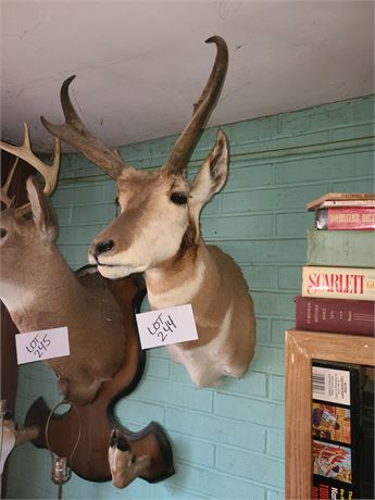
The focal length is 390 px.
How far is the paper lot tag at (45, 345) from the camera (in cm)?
136.0
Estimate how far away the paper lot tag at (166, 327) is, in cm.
112.5
